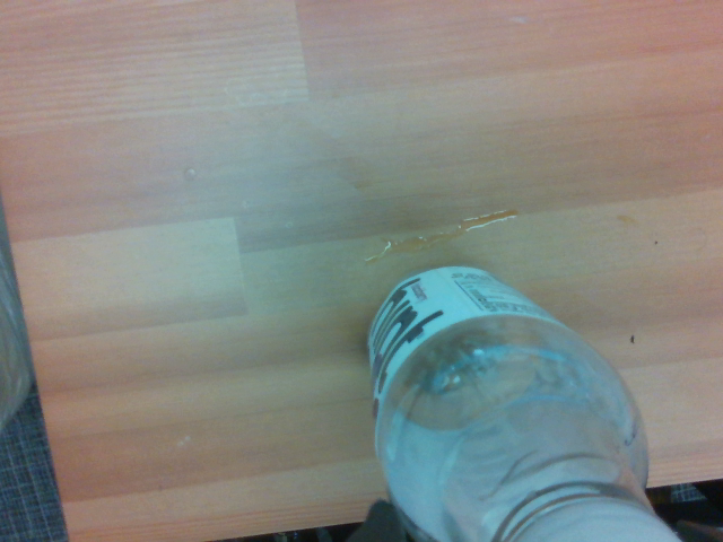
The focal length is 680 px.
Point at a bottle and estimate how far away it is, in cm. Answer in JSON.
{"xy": [498, 429], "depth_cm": 14.5}
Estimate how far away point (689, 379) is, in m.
0.301
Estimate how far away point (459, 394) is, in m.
0.160
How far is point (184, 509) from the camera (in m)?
0.302
